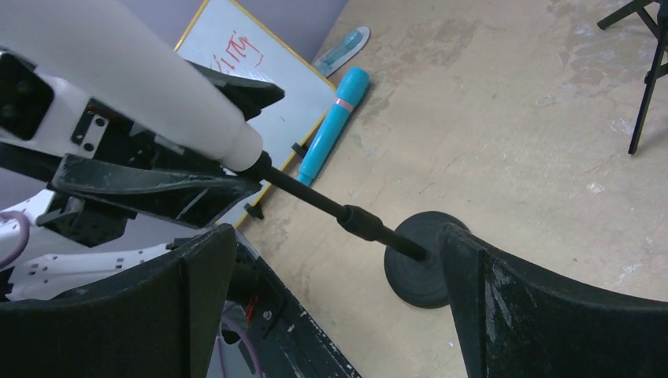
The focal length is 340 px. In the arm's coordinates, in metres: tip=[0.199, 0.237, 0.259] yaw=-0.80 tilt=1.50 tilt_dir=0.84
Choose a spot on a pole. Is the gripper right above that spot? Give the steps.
Pole: pixel (347, 217)
Going straight down, the gripper lands at: (523, 323)
Gap right in the image: about -0.073 m
Gap up in the image: about 0.072 m
Image right, in the arm's axes = (cos(yaw), sin(yaw)) = (cos(-0.80), sin(-0.80)) = (0.697, -0.717)
Image up, in the arm's axes = (-sin(yaw), cos(yaw)) = (0.717, 0.697)
Move = gap right * image right + gap up * image up = -0.073 * (0.697, -0.717) + 0.072 * (0.717, 0.697) = (0.001, 0.103) m
New position = tip + move = (0.199, 0.237) + (0.001, 0.103) = (0.200, 0.340) m
Length of the move = sqrt(0.001^2 + 0.103^2) = 0.103 m
Lined up (within 0.02 m)? 0.103 >= 0.02, so no
